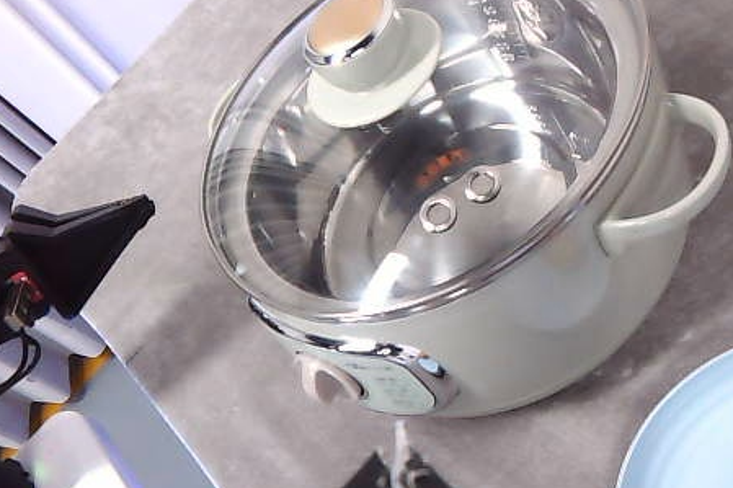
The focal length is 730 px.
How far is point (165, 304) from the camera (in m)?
0.59
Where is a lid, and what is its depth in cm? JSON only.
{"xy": [428, 123], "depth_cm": 47.3}
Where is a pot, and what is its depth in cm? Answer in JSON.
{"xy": [451, 190], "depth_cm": 48.4}
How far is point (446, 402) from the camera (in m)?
0.38
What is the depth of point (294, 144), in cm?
44.4
